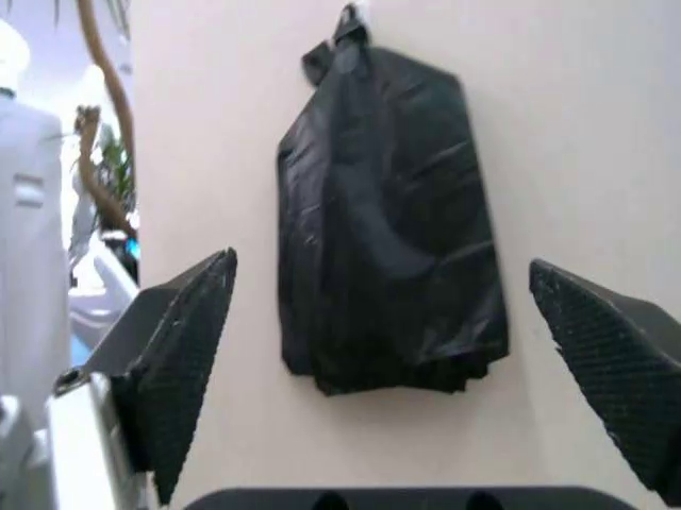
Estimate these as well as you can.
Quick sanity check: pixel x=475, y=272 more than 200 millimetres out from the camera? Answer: Yes.
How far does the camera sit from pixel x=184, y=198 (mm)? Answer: 725
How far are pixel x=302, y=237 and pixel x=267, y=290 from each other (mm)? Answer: 136
